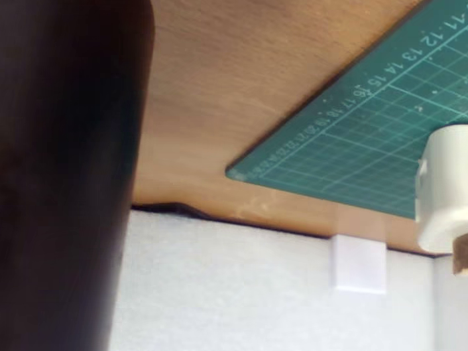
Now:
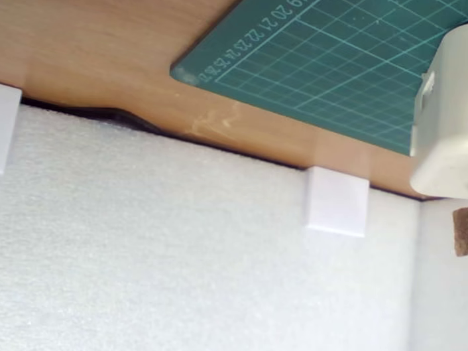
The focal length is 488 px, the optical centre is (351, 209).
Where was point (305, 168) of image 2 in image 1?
[330, 236]
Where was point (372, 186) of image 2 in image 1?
[389, 248]
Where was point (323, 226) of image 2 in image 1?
[349, 287]
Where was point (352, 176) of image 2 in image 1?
[371, 240]
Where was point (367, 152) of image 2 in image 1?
[382, 219]
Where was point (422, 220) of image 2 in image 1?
[436, 275]
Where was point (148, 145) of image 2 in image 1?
[202, 231]
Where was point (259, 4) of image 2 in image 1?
[296, 127]
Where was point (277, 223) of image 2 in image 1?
[310, 287]
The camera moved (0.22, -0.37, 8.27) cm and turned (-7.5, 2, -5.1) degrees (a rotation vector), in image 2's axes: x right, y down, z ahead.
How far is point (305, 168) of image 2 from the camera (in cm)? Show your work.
In image 1: (330, 236)
Lens distortion: small
Without the rotation = (330, 236) rotated by (7.5, -2, 5.1) degrees = (313, 169)
Parallax in x = 313 - 305 = 8 px, too small to triangulate
Depth by eye ~ 54.1 cm
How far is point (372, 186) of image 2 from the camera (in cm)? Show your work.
In image 1: (389, 248)
Lens distortion: small
Without the rotation = (389, 248) rotated by (7.5, -2, 5.1) degrees = (371, 187)
Parallax in x = 371 - 372 = -1 px, too small to triangulate
Depth by eye ~ 59.6 cm
